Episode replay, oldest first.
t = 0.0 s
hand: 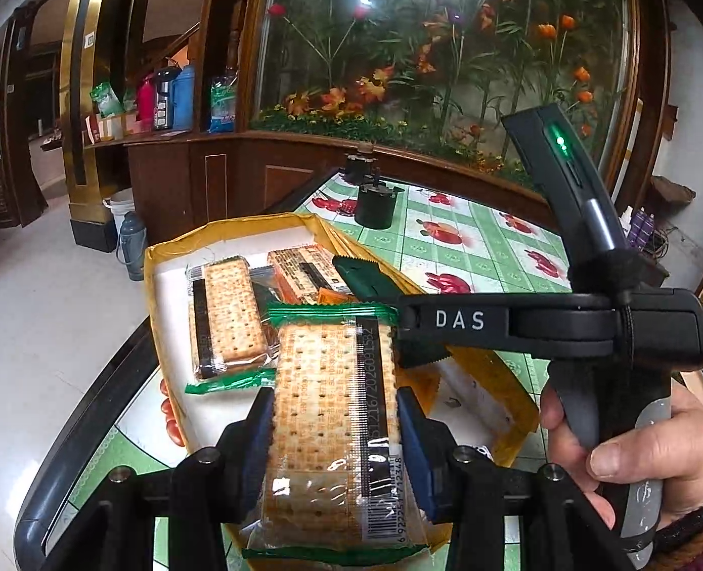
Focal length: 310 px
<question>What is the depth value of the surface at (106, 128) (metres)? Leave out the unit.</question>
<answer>1.149</answer>
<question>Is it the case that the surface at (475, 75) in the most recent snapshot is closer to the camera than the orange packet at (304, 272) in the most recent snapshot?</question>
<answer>no</answer>
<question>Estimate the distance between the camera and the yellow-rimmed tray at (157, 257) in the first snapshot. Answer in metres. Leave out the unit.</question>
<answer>0.242</answer>
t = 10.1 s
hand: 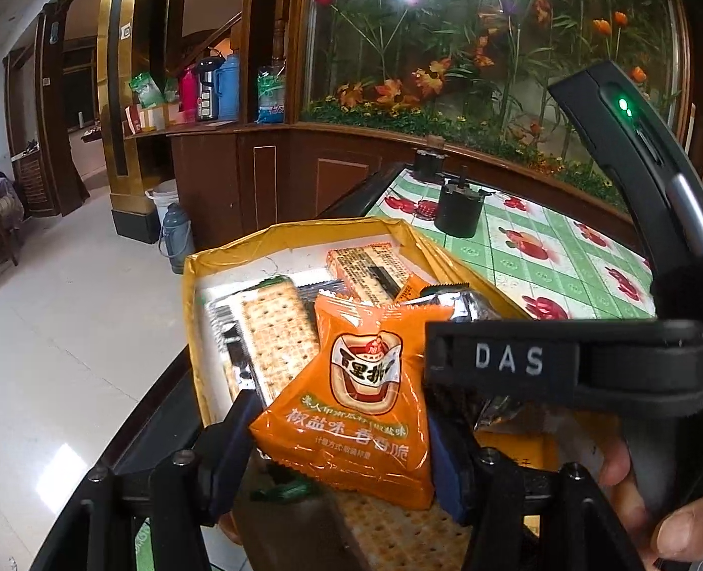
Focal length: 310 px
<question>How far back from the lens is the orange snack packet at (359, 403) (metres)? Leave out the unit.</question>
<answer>0.104</answer>
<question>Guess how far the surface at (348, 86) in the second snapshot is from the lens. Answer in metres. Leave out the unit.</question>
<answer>1.156</answer>
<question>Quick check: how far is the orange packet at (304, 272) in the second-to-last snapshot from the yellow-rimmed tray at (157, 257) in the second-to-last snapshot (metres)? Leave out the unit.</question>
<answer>0.138</answer>
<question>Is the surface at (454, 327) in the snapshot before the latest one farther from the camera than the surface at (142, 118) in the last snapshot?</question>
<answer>no</answer>
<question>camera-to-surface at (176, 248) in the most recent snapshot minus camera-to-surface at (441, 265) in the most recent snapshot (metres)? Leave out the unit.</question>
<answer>1.161</answer>
